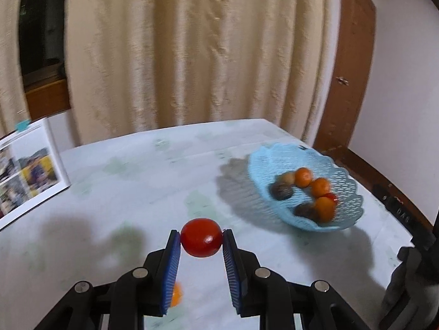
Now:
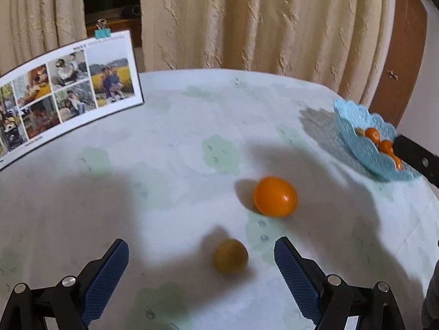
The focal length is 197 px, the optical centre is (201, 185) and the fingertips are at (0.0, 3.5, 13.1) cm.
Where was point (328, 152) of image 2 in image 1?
[242, 217]
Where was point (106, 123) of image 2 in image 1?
[40, 211]
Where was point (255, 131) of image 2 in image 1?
[166, 208]
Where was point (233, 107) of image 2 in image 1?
[149, 180]
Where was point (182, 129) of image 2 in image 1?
[97, 219]
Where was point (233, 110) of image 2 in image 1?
[148, 183]
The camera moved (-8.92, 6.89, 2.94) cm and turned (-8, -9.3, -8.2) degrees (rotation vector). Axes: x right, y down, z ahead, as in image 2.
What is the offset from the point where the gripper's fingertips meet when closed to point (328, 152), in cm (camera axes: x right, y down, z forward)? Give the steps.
Same point in image 1: (242, 217)
Lens distortion: too large to triangulate
Depth ≈ 25.0 cm
Right of the camera ≈ 19.3 cm
Down from the camera ≈ -5.0 cm
From the fingertips = (right, down, depth) - fingertips = (19.3, -5.0, 25.0) - (0.0, 3.5, 13.1) = (19.3, -8.5, 11.9) cm
Between the fingers? no
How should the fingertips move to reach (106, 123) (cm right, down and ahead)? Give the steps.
Same point in image 1: (40, 211)
Lens distortion: too large to triangulate
Depth ≈ 27.1 cm
Right of the camera ≈ -14.8 cm
Down from the camera ≈ -9.7 cm
From the fingertips = (right, down, depth) - fingertips = (-14.8, -9.7, 27.1) - (0.0, 3.5, 13.1) = (-14.8, -13.2, 14.0) cm
Between the fingers? no
